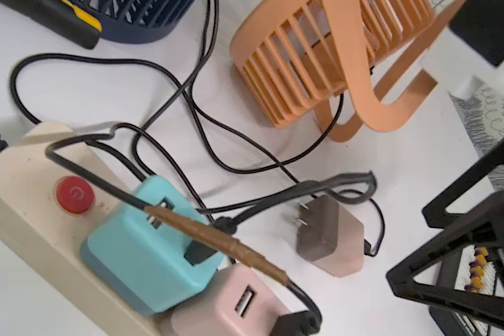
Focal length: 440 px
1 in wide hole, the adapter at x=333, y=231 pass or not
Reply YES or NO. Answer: NO
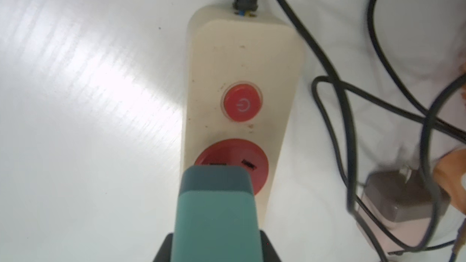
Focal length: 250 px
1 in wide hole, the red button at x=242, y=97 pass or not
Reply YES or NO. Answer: YES
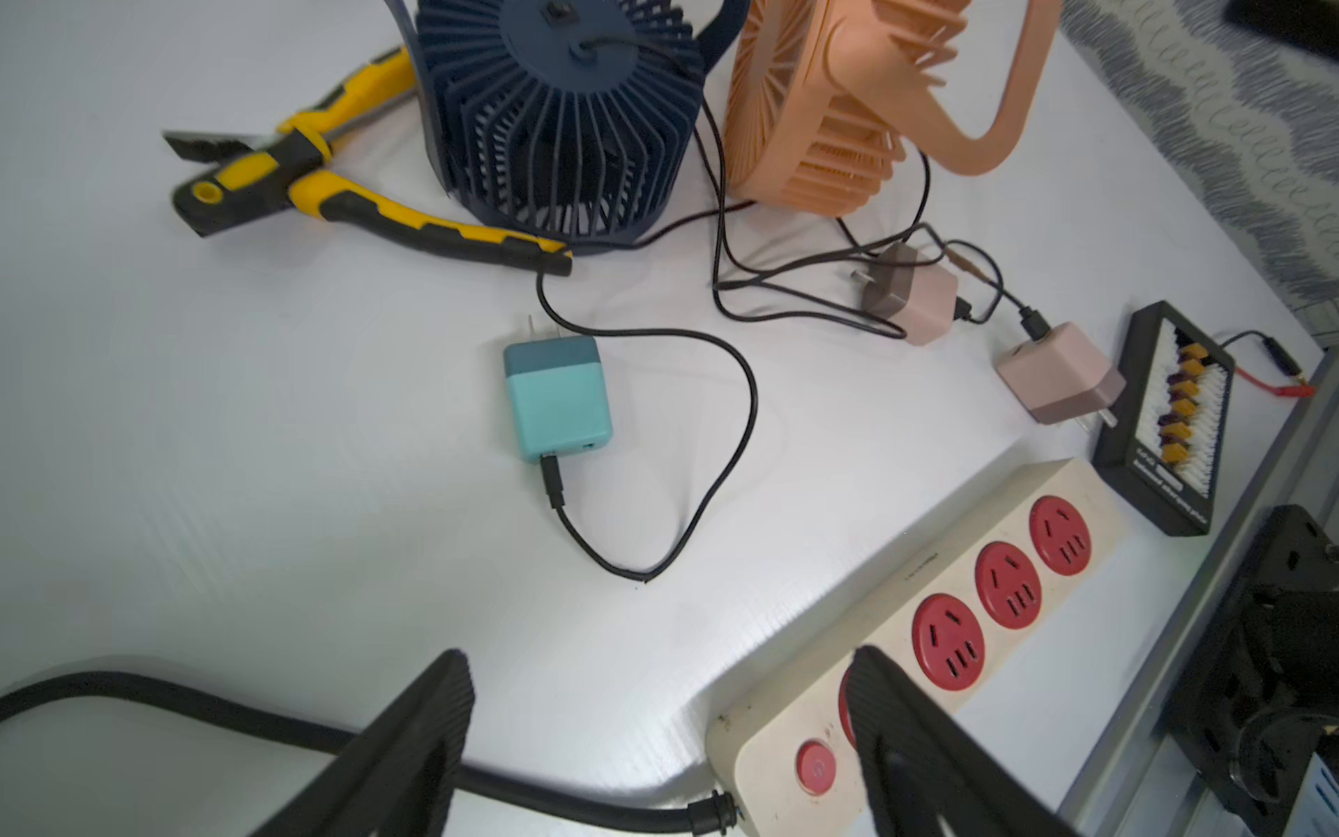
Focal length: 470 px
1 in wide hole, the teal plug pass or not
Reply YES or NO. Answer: NO
